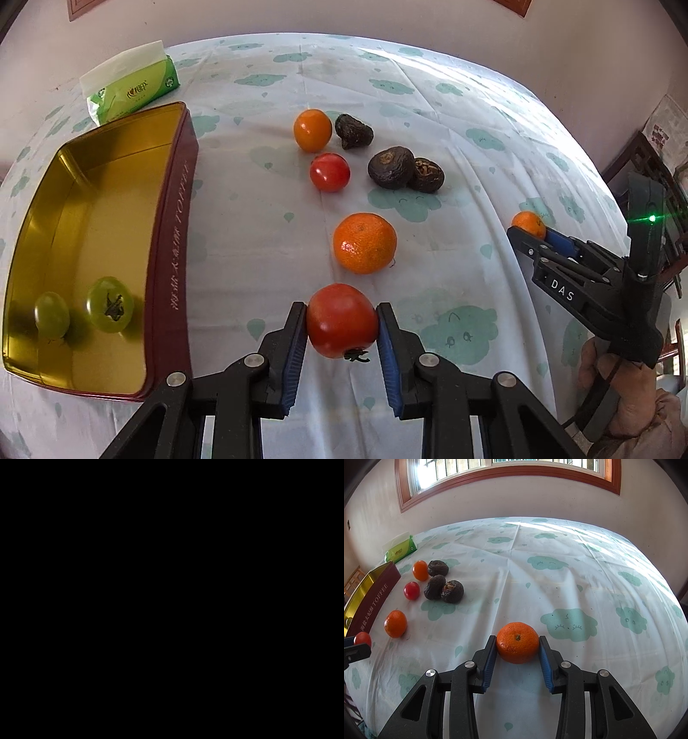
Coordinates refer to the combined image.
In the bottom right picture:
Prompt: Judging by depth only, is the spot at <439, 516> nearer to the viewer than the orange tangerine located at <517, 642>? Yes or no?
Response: no

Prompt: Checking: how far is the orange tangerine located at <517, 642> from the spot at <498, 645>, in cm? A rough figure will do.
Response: 2 centimetres

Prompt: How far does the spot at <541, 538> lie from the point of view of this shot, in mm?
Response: 297 millimetres

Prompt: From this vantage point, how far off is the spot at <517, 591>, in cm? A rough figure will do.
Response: 17 centimetres

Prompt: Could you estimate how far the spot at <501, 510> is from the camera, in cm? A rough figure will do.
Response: 61 centimetres

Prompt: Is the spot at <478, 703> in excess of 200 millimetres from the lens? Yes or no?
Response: no

